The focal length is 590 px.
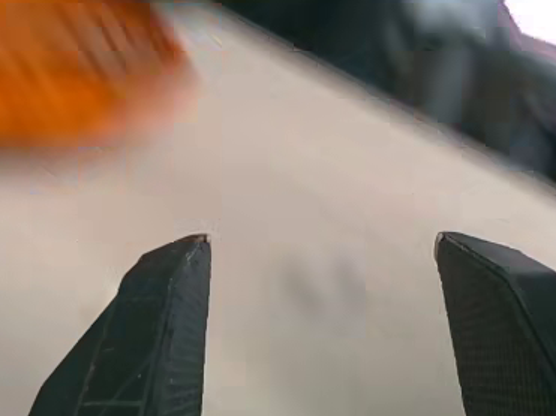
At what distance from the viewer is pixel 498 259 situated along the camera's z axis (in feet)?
0.27

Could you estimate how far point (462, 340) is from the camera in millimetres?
92

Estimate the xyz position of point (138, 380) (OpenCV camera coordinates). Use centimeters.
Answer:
(-1.5, 1.8, 6.3)

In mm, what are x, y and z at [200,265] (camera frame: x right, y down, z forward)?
(-12, 9, 94)

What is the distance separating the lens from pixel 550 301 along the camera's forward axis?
0.07m

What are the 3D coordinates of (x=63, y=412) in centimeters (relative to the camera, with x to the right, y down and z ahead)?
(-2.2, 2.1, 6.1)

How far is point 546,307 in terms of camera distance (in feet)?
0.23

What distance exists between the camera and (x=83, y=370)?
65 mm

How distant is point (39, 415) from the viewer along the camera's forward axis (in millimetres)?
62

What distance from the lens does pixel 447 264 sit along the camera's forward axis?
0.10m

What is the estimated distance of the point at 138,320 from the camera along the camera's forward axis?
71 millimetres

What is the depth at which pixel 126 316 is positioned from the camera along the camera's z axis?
7.2 centimetres
